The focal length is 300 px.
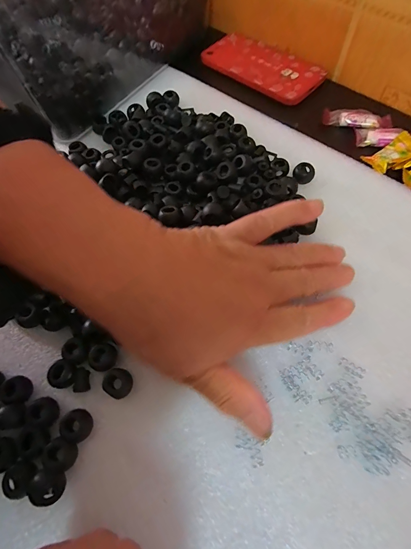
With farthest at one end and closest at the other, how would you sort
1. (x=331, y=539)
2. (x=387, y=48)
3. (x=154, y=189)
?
(x=387, y=48) > (x=154, y=189) > (x=331, y=539)

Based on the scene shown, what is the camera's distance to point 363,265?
0.718 feet

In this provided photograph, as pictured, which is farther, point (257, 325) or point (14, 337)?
point (14, 337)

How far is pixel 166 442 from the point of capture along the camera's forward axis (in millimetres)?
177

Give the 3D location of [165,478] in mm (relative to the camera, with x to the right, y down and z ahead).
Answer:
(-23, 115, 169)

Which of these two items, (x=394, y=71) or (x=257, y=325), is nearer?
(x=257, y=325)

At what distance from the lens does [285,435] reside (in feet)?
0.579

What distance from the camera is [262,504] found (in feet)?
0.531

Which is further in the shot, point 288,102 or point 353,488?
point 288,102

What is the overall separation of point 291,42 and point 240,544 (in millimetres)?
458

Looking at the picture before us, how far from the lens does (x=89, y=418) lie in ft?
0.593

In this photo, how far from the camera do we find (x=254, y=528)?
15.7 cm

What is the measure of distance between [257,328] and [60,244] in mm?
107

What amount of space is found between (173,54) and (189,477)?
1.368 ft

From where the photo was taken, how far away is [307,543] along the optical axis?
153 mm

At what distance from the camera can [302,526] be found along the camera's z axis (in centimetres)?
15.7

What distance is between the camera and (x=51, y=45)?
312 mm

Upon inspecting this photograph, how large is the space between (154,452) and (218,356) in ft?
0.243

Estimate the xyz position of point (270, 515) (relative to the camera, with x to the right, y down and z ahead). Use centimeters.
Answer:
(3.5, 12.9, 15.9)

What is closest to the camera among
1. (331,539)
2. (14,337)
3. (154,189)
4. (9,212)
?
(9,212)

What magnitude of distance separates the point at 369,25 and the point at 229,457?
38.6cm

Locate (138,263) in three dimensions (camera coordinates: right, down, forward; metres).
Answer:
(-0.032, -0.005, 0.142)

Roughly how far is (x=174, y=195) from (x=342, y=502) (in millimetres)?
231
